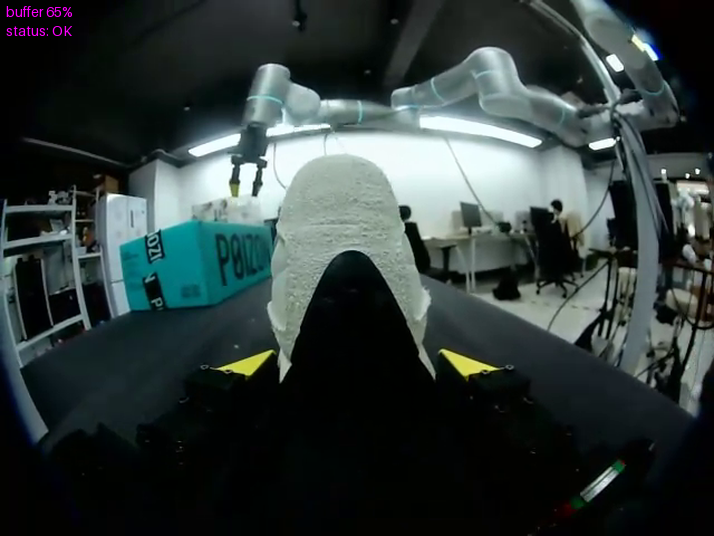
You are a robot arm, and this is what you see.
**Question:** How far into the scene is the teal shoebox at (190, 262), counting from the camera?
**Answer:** 0.35 metres

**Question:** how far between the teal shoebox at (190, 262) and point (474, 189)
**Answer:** 3.94 metres

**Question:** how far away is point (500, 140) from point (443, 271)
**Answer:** 3.26 metres

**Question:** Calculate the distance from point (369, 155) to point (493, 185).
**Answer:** 2.16 metres

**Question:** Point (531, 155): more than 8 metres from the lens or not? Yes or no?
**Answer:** No

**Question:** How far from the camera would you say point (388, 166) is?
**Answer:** 3.21 metres

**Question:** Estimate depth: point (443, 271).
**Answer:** 2.19 metres

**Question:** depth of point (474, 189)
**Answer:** 3.32 metres

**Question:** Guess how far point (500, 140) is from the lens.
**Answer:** 3.28 metres

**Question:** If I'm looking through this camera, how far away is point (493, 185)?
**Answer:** 3.35 metres

